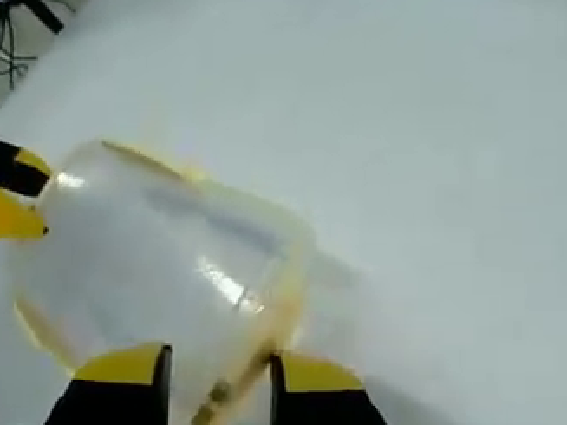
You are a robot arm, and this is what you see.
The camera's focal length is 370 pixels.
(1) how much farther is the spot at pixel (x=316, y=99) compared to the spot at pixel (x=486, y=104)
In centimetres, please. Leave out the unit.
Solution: 4.9
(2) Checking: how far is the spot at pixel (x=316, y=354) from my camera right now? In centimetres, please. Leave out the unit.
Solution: 18.2
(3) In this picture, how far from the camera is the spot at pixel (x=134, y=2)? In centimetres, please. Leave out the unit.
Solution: 48.6
